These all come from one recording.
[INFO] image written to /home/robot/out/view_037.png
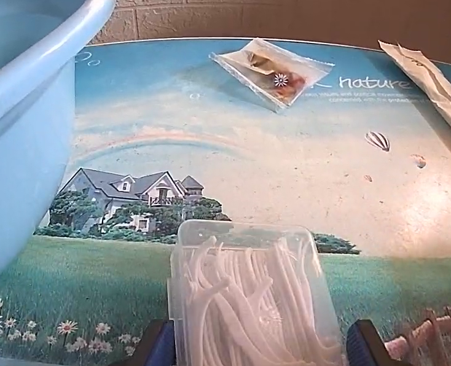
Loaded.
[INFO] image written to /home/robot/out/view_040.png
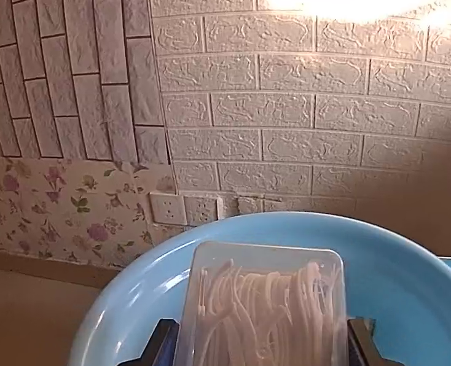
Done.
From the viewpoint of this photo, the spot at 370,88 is 0.642 m away.
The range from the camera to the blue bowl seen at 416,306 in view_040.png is 0.235 m.
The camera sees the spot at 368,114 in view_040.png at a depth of 0.668 m.
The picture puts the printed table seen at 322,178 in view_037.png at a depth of 0.199 m.
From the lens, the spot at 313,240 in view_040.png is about 0.285 m away.
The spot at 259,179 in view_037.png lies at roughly 0.197 m from the camera.
